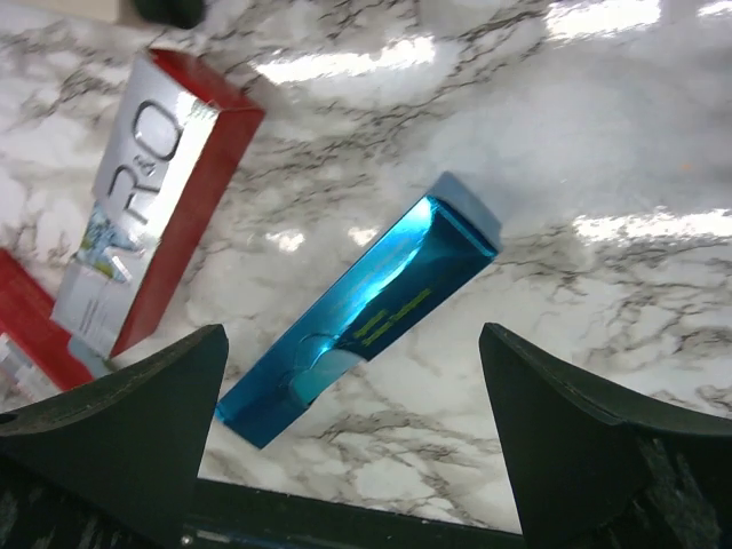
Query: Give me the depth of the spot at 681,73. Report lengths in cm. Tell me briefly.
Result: The z-distance from the camera to the spot at 681,73 is 17.9 cm.
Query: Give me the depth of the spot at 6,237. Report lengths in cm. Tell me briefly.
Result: The z-distance from the camera to the spot at 6,237 is 32.8 cm.
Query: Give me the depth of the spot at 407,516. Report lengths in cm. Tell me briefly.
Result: The z-distance from the camera to the spot at 407,516 is 32.4 cm.
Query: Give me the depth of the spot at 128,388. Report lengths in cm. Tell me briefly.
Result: The z-distance from the camera to the spot at 128,388 is 9.2 cm.
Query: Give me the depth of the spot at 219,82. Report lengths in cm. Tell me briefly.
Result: The z-distance from the camera to the spot at 219,82 is 22.0 cm.
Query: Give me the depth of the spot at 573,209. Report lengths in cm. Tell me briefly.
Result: The z-distance from the camera to the spot at 573,209 is 21.1 cm.
